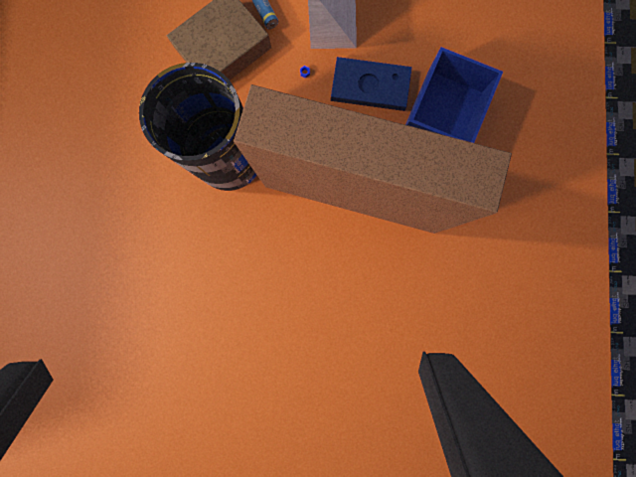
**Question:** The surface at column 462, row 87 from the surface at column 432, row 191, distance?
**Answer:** 20.3 cm.

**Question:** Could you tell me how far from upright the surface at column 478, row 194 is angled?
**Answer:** 90°.

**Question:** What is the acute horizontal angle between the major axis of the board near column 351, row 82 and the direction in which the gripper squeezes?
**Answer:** 9°.

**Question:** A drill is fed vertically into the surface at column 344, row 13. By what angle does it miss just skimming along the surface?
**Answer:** 28°.

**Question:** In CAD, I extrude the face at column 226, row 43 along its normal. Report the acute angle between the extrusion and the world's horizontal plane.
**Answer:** 90°.

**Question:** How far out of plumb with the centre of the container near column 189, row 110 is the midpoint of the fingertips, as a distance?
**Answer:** 15.7 cm.

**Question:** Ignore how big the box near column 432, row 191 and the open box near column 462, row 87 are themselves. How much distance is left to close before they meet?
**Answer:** 3.9 cm.

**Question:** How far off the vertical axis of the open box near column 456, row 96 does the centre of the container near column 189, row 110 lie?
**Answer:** 22.2 cm.

